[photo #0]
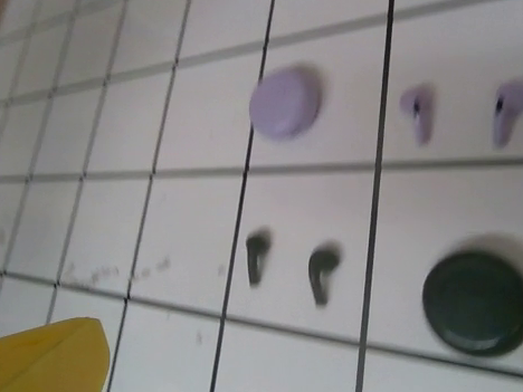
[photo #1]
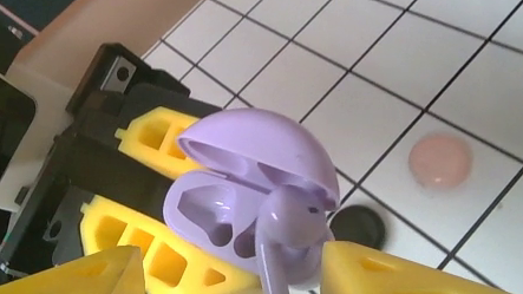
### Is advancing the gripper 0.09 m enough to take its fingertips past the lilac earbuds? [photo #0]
no

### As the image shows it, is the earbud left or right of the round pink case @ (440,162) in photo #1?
left

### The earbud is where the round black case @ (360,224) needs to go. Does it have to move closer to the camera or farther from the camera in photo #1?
closer

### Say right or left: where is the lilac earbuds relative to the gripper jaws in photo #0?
right

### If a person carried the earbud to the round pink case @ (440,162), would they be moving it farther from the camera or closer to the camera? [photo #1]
farther

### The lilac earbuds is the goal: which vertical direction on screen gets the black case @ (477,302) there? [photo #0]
up

